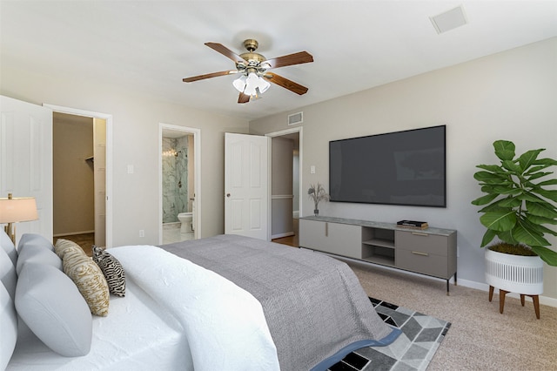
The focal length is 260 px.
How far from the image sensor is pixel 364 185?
3.76m

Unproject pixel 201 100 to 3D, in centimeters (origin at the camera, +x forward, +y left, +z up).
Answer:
(425, 124, 137)

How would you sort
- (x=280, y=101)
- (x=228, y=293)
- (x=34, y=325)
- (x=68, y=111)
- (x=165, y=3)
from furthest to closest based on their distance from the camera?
1. (x=280, y=101)
2. (x=68, y=111)
3. (x=165, y=3)
4. (x=228, y=293)
5. (x=34, y=325)

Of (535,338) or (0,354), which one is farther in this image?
(535,338)

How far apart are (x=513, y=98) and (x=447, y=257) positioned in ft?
5.64

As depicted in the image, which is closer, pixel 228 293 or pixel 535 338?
pixel 228 293

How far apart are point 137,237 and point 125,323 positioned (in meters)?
3.23

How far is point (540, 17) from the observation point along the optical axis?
2.17 metres

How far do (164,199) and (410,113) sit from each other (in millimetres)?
6390

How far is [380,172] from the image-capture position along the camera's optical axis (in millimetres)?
3582

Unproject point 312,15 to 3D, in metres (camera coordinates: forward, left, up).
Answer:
(2.11, -0.27, 1.36)

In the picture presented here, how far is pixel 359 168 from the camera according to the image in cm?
381

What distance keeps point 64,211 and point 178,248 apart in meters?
5.28

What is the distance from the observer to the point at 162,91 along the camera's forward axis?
3.85 metres

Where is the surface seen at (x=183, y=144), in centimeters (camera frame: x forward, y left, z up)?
(736, 266, 115)

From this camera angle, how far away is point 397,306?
2486mm

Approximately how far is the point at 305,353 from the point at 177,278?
0.82 metres

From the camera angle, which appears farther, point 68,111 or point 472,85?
point 68,111

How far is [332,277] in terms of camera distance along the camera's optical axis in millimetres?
1760

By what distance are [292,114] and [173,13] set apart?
9.37ft

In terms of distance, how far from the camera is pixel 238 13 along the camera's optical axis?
2.08 meters

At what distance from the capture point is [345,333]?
173cm

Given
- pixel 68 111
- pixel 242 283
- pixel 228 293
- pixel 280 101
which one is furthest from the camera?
pixel 280 101
